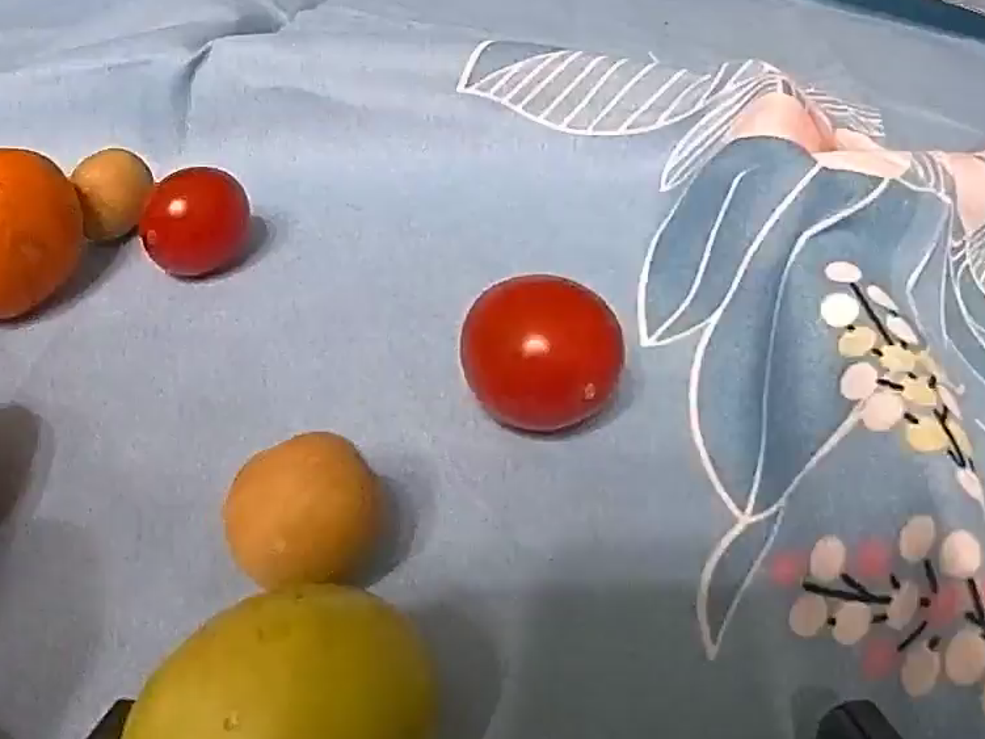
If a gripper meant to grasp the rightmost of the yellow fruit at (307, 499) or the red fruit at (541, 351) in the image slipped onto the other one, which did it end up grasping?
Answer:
the yellow fruit
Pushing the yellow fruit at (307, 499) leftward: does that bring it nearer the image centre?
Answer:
no
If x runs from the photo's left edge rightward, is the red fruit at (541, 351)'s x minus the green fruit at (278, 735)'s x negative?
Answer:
no
